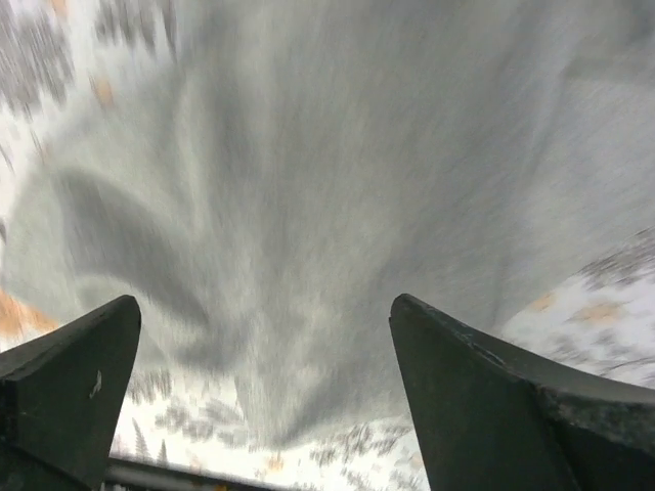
In the gripper's forward direction, the gap from the tips to the cloth at (523, 97) measures 103 mm.
With the gripper as reference, the cloth at (523, 97) sits to the right.
